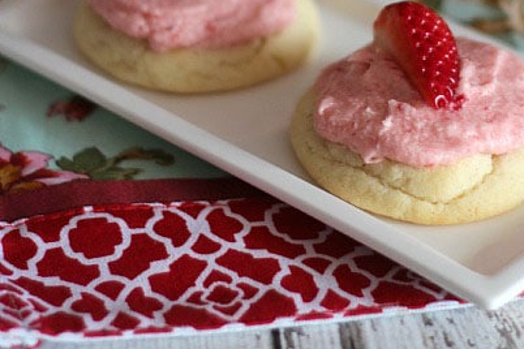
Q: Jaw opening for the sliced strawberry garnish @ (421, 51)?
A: I'd say 15 mm.
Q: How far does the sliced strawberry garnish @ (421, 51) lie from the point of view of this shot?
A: That's 506 mm.
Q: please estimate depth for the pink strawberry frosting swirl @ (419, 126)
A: The pink strawberry frosting swirl @ (419, 126) sits about 500 mm away.
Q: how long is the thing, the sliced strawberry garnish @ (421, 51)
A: 30 mm or so.
